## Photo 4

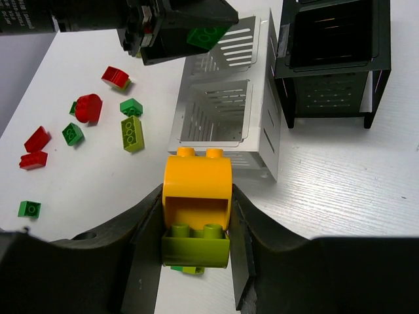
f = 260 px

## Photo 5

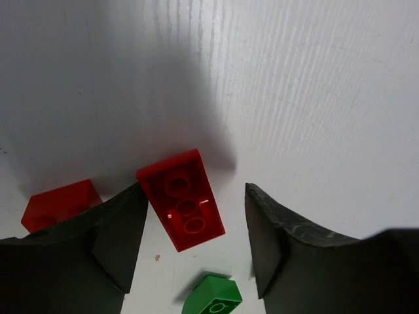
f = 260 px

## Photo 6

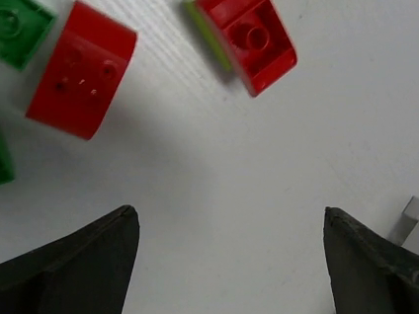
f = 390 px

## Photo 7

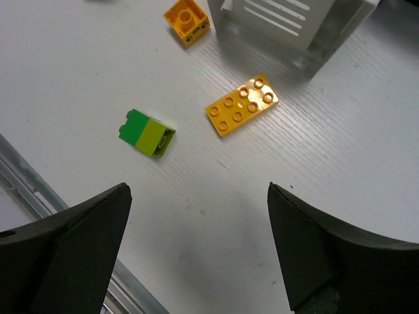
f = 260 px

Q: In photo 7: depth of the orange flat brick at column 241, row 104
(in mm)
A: The orange flat brick at column 241, row 104 sits 238 millimetres from the camera.
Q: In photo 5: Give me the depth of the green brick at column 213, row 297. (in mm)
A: The green brick at column 213, row 297 is at a depth of 198 millimetres.
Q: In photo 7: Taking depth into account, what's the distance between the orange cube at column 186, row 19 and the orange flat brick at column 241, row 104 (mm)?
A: The direct distance between the orange cube at column 186, row 19 and the orange flat brick at column 241, row 104 works out to 103 millimetres.
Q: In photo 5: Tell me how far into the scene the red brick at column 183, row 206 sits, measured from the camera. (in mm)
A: Measured from the camera, the red brick at column 183, row 206 is 141 millimetres away.
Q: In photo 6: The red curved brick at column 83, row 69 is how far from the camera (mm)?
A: Looking through the camera, the red curved brick at column 83, row 69 is about 185 millimetres away.
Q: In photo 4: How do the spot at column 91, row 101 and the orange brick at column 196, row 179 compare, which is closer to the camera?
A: Of the spot at column 91, row 101 and the orange brick at column 196, row 179, the camera is closer to the orange brick at column 196, row 179.
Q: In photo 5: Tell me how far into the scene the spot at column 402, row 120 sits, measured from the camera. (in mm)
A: The spot at column 402, row 120 appears at a camera distance of 180 millimetres.
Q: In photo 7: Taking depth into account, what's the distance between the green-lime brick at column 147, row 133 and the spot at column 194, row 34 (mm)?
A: Measured in 3D, the distance from the green-lime brick at column 147, row 133 to the spot at column 194, row 34 is 107 millimetres.
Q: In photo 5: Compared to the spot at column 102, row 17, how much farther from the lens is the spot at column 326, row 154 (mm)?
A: Relative to the spot at column 102, row 17, the spot at column 326, row 154 is further back by 76 millimetres.
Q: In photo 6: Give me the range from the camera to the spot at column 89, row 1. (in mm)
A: The photo places the spot at column 89, row 1 at a depth of 212 millimetres.
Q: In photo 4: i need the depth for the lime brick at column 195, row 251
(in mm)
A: Seen from the camera, the lime brick at column 195, row 251 lies at a depth of 117 millimetres.
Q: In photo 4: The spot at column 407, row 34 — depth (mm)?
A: The camera is separated from the spot at column 407, row 34 by 361 millimetres.
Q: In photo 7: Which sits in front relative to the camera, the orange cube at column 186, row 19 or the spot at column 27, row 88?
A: Comparing the orange cube at column 186, row 19 and the spot at column 27, row 88, the smaller distance from the camera belongs to the orange cube at column 186, row 19.
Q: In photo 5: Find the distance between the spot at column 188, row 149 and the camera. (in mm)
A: The camera's distance to the spot at column 188, row 149 comes out to 145 millimetres.
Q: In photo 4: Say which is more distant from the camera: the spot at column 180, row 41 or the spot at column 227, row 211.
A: Of the spot at column 180, row 41 and the spot at column 227, row 211, the one with the larger depth is the spot at column 180, row 41.
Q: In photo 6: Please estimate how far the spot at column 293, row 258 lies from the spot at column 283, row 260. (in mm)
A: The real-world distance between the spot at column 293, row 258 and the spot at column 283, row 260 is approximately 9 millimetres.
